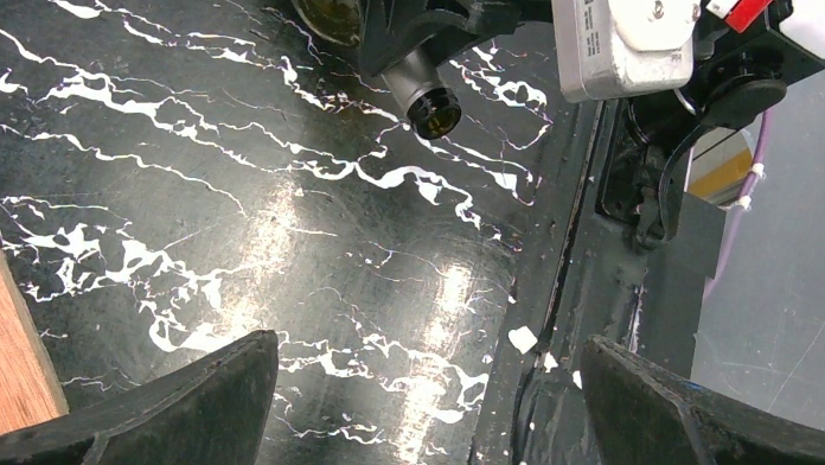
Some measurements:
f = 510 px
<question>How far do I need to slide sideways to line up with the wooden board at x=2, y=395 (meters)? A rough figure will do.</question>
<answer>0.23 left</answer>
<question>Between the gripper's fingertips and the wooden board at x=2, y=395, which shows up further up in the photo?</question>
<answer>The gripper's fingertips</answer>
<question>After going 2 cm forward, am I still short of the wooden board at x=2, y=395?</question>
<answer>Yes</answer>
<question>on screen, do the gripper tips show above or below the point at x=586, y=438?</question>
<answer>Above</answer>
